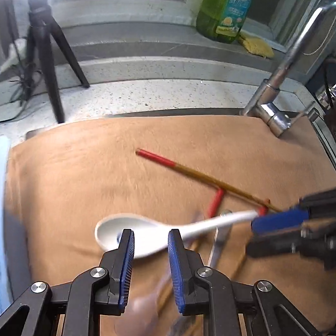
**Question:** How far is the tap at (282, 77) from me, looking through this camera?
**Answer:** About 26.2 cm from the camera.

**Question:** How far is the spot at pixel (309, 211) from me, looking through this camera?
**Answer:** About 15.1 cm from the camera.

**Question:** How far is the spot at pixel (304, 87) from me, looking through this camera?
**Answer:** About 50.7 cm from the camera.

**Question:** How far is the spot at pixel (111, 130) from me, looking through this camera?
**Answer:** About 23.0 cm from the camera.

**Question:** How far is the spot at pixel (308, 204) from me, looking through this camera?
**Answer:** About 15.6 cm from the camera.

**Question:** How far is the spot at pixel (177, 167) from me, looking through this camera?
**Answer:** About 22.4 cm from the camera.

